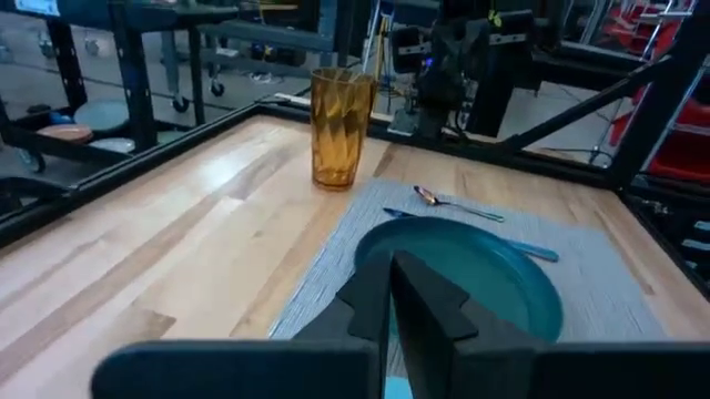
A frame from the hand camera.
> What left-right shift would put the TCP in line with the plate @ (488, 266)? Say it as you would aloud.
fourteen centimetres to the right
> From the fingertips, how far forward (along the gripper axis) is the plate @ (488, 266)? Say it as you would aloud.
twenty-eight centimetres
